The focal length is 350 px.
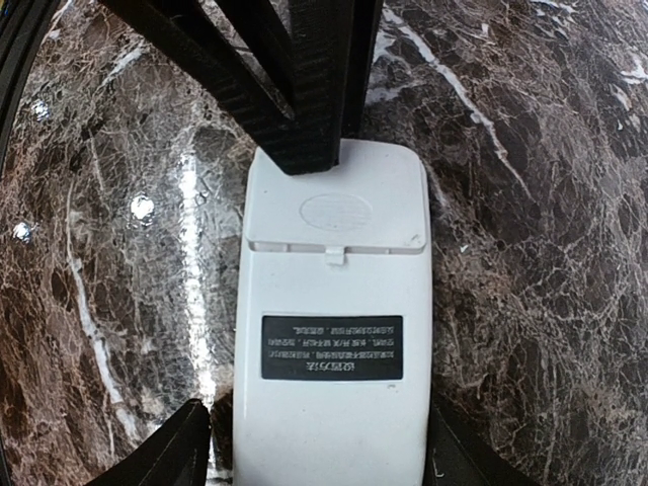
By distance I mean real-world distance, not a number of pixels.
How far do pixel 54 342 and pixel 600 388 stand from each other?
214 millimetres

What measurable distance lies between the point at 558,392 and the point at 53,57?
0.990 ft

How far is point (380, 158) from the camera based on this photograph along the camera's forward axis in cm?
9.9

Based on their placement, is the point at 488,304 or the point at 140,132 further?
the point at 140,132

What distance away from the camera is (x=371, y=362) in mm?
85

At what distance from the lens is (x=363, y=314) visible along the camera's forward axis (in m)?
0.088

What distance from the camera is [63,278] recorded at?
11.5cm

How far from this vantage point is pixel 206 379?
0.103 m

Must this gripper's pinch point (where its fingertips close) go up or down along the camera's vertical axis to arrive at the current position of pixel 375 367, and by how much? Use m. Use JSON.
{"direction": "up", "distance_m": 0.020}

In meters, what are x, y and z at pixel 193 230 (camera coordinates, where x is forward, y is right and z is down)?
(0.115, -0.042, -0.005)

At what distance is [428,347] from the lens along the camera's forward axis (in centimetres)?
8.6

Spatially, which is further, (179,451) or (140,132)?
(140,132)

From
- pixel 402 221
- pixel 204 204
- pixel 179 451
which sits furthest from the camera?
pixel 204 204

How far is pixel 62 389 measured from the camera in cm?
10.4

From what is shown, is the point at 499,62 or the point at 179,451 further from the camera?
the point at 499,62

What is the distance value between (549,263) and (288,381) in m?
0.097

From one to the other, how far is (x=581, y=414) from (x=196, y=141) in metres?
0.179

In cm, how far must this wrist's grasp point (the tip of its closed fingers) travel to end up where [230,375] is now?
3.1

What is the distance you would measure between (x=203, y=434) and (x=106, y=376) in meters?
0.048

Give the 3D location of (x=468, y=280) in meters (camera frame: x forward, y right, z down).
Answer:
(0.105, 0.050, 0.012)

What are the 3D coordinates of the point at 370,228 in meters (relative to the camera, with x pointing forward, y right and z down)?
(0.093, 0.015, -0.004)

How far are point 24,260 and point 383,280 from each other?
15.1cm

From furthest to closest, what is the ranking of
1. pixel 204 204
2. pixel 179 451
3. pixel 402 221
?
pixel 204 204 > pixel 402 221 > pixel 179 451

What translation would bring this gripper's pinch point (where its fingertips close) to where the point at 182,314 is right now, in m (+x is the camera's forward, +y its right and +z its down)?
(0.015, -0.044, -0.028)

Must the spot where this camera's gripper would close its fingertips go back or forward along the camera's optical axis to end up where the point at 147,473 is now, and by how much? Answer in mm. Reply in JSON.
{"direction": "back", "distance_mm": 39}

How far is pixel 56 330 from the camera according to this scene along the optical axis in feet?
0.361

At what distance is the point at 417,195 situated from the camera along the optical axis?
9.6 centimetres
